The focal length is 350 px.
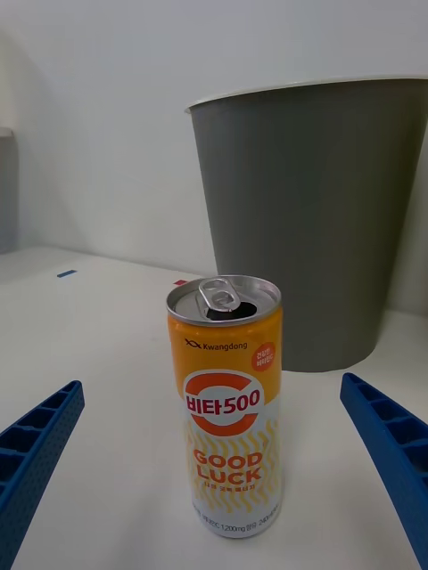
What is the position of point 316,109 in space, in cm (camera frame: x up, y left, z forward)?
(11.2, -6.6, 22.1)

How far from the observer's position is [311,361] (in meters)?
0.314

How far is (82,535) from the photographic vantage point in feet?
0.643

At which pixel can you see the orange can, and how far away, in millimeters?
(227, 405), 150 millimeters

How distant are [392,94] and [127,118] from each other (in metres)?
0.447

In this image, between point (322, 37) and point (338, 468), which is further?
point (322, 37)

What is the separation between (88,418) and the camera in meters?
0.284

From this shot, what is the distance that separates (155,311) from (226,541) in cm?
31.0

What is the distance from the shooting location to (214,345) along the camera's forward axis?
0.456 ft

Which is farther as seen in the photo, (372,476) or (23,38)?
(23,38)

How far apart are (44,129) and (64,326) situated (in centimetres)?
47.0

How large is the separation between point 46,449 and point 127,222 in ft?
1.894

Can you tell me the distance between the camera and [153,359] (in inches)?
14.13

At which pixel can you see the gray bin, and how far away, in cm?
(312,215), 25.5 cm

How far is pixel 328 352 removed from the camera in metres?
0.309

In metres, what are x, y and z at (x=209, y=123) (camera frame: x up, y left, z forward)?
(0.124, 0.003, 0.266)

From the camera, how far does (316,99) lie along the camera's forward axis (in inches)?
8.60

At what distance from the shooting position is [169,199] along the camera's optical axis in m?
0.573

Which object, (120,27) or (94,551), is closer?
(94,551)
